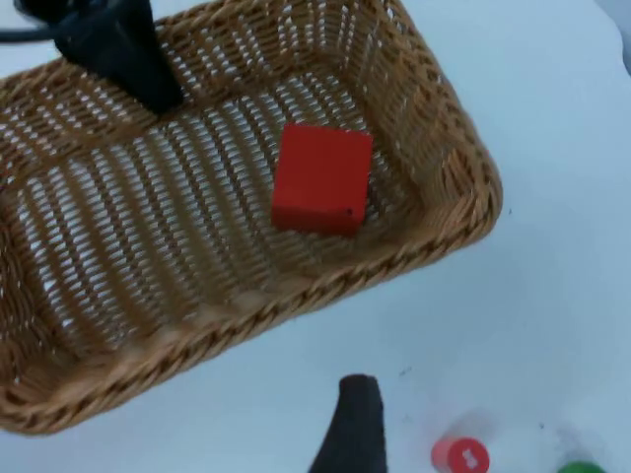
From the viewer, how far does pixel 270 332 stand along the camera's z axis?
0.494 meters

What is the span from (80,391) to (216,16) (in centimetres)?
23.5

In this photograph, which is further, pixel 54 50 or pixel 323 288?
pixel 54 50

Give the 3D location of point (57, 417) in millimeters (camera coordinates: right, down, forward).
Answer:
(-124, 79, 293)

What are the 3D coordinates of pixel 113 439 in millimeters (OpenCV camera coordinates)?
(-154, 143, 465)

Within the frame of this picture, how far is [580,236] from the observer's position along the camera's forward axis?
53.0 centimetres

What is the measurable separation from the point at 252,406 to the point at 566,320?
0.269m

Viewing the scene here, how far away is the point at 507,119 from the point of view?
56.6cm

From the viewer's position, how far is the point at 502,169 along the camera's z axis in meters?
0.550

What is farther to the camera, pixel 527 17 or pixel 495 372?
pixel 527 17

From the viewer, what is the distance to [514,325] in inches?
19.79

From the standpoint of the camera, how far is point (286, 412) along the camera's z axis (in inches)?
18.68

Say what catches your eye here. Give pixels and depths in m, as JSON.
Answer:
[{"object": "red cylinder", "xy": [459, 456], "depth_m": 0.410}]

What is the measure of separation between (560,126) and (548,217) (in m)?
0.094

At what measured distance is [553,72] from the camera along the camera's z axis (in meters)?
0.585

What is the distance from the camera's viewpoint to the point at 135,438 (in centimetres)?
46.6

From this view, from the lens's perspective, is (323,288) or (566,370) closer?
(323,288)

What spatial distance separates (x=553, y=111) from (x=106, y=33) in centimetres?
42.2
